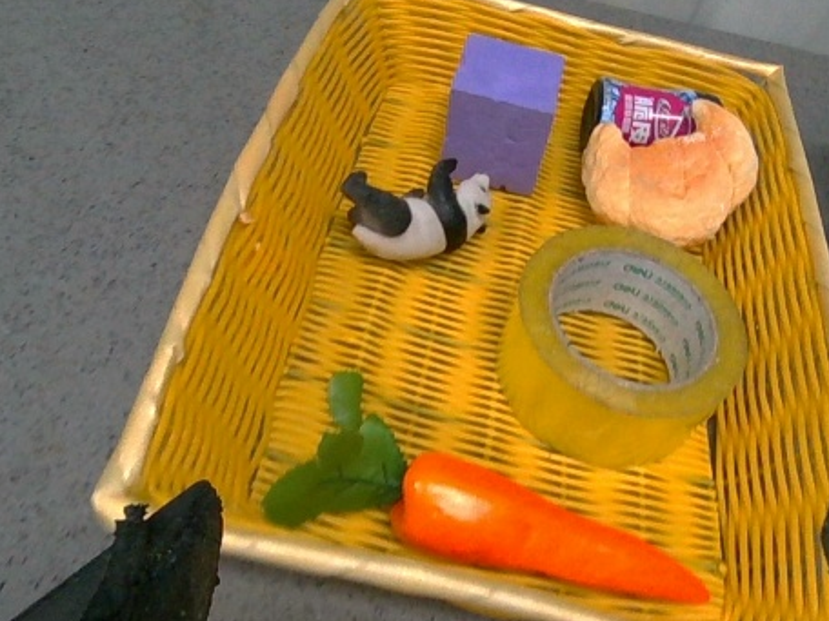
[request] Swiping the tape toward the gripper: left or right, from the camera's view?
[reply] left
[request] If someone blew on the tape from the side facing away from the middle of the photo, which way would it drift in the image, left or right?
[reply] left
